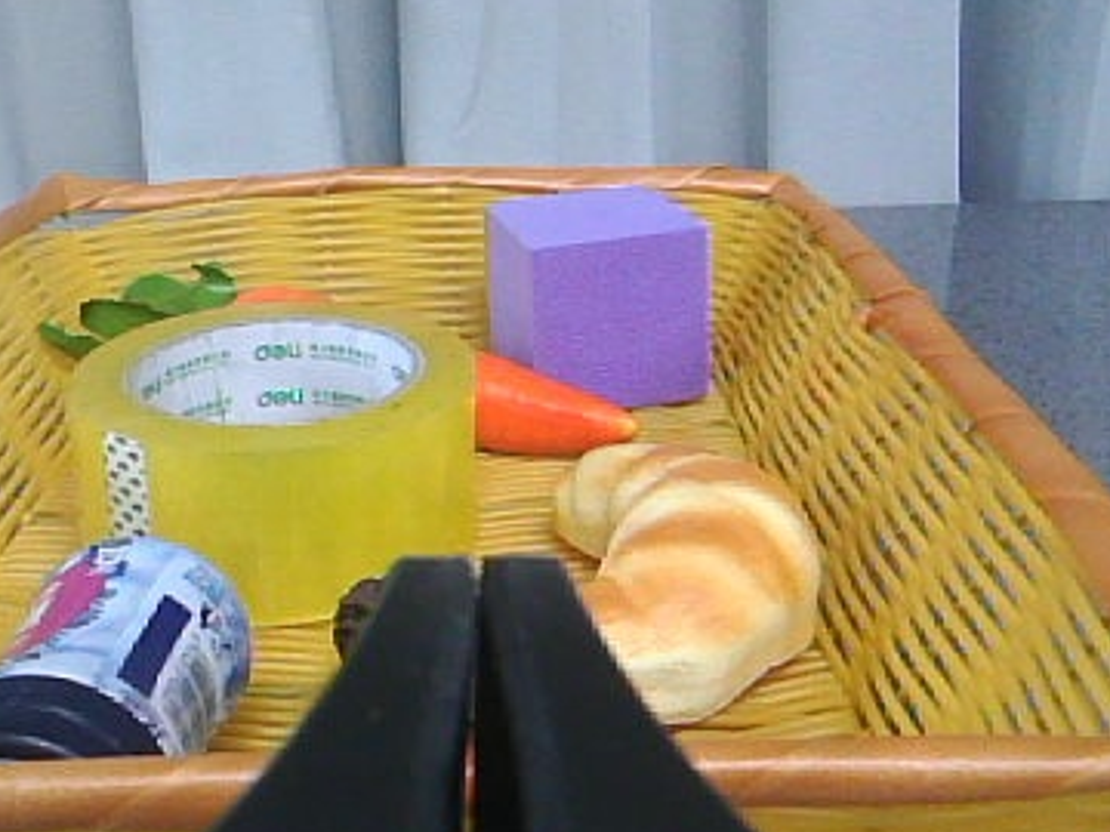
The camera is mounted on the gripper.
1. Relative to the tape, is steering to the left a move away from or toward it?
toward
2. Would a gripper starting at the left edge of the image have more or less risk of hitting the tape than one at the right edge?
more
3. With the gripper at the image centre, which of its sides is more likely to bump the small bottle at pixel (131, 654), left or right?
left
